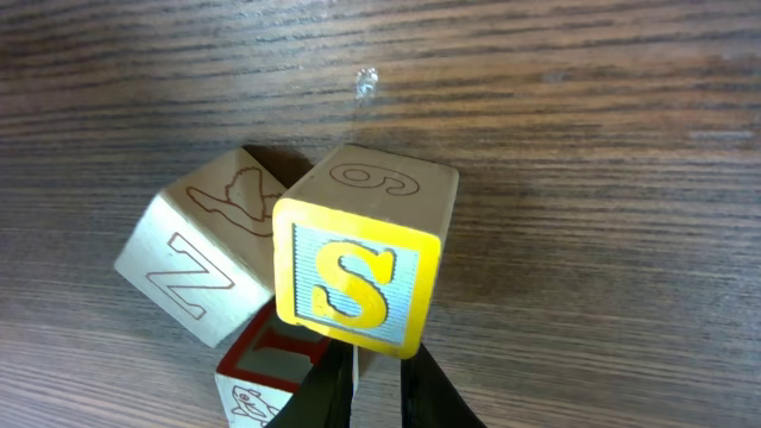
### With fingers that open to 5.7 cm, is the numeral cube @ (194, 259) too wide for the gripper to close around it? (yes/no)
No

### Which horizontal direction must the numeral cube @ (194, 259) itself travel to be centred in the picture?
Right

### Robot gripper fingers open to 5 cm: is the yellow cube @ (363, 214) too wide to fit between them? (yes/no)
No

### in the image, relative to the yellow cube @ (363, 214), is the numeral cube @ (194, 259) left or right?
Left

